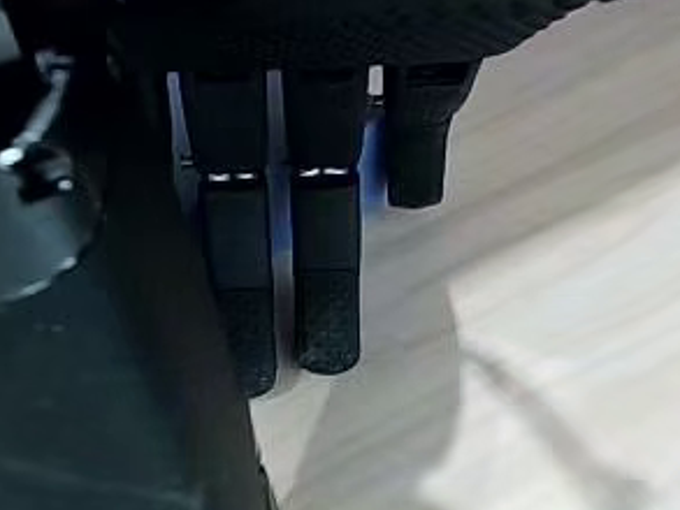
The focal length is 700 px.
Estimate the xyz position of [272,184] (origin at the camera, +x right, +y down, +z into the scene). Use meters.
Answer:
(-0.014, -0.015, 0.145)

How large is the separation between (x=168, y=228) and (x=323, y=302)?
0.283 ft

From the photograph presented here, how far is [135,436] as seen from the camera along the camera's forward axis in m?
0.053

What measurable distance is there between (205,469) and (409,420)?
0.094 meters

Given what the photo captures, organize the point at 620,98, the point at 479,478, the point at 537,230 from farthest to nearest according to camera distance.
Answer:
the point at 620,98
the point at 537,230
the point at 479,478

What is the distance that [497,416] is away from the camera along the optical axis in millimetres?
148

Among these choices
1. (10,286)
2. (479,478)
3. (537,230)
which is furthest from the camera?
(537,230)

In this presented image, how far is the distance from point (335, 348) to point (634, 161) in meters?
0.109

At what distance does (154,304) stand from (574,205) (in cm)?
15.8

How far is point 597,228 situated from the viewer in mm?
185

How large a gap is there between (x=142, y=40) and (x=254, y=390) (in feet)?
0.313

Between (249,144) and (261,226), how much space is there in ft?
0.053

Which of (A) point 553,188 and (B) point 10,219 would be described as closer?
(B) point 10,219

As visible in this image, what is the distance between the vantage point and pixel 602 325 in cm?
16.3

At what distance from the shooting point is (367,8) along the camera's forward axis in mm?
64

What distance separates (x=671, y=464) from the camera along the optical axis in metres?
0.140

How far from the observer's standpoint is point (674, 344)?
0.159 m

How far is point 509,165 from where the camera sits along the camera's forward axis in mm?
206

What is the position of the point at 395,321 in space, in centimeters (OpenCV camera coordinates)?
(1.2, 1.5, 16.6)

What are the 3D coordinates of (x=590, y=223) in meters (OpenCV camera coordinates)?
(0.062, -0.008, 0.186)

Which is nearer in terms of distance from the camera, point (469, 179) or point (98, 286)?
point (98, 286)

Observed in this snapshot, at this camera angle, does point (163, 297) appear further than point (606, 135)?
No

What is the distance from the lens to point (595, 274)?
174 mm
